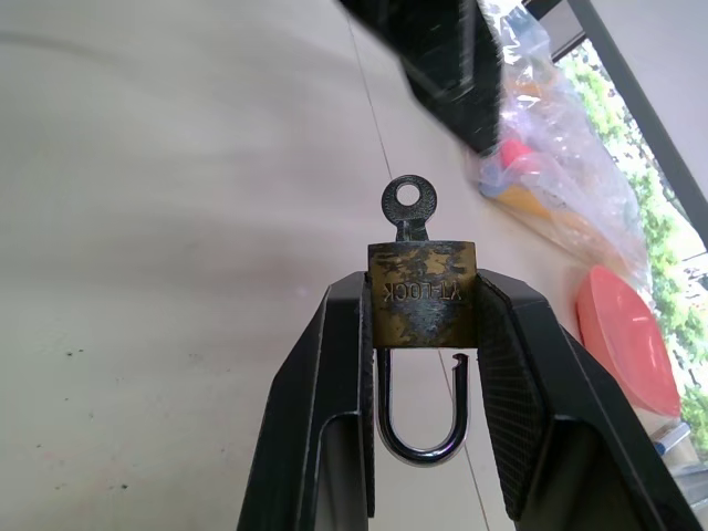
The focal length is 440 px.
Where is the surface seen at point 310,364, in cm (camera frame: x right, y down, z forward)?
(-0.6, 1.5, 6.7)

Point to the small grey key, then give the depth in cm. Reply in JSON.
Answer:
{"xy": [409, 207], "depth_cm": 10.5}

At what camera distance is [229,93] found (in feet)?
0.919

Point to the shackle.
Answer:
(420,425)

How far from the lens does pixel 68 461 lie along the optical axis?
146mm

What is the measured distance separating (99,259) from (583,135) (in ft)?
1.701

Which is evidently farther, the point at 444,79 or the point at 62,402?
the point at 62,402

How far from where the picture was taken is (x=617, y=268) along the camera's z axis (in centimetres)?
50.8

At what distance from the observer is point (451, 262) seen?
9.5cm

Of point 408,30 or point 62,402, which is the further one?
point 62,402

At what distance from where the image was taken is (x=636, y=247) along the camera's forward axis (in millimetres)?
532

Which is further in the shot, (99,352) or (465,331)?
(99,352)

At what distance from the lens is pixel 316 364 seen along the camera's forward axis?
0.067 metres

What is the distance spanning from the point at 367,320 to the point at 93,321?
0.138 m

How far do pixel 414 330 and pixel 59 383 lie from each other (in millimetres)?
136

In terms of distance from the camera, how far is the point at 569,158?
18.77 inches

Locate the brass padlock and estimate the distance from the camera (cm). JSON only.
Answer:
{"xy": [423, 293], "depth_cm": 9.3}

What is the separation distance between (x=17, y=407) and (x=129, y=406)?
3.5 centimetres

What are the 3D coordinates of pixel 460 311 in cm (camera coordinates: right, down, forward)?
(2.4, 1.0, 9.2)

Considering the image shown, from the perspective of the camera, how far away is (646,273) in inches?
21.76
